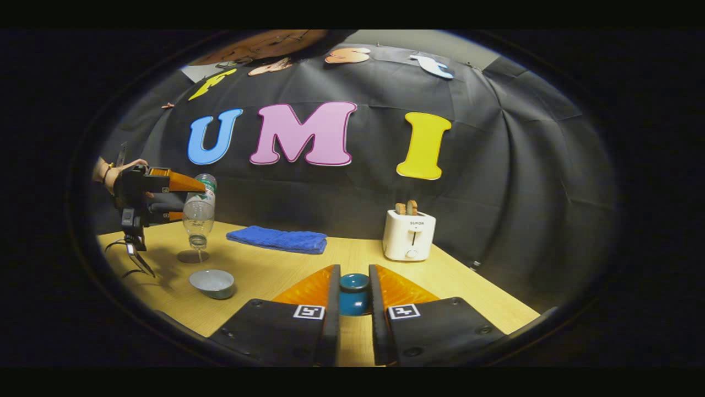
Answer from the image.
Say which is more distant from the camera: point (494, 220) or the white toaster at (408, 235). Reply in plain English.
=> Of point (494, 220) and the white toaster at (408, 235), the camera is farther from point (494, 220).
Work out how far the folded blue towel at (277, 240) is from the camera's viewpoint. Use centimeters. Round it. Reply in plain English.
=> The camera's distance to the folded blue towel at (277, 240) comes out to 54 centimeters.
Check: the point at (353, 294) nearer than 20 centimeters to camera? Return a boolean.
=> true
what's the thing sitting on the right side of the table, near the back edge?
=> a white toaster
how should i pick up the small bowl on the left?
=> gently by the rim, keeping it level
What's the distance to the pale wooden table at (264, 275) from the camera position in centimeters? Round it. Reply in plain English.
=> The estimated depth of the pale wooden table at (264, 275) from the camera is 33 centimeters.
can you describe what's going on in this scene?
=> a gripper with orange fingers is at a light wooden table, with a small teal object between its fingers. another gripper on the left is tipping a clear bottle over a small bowl, and there's a blue cloth and a toaster further back. colourful letters hang on a black curtain behind it all.
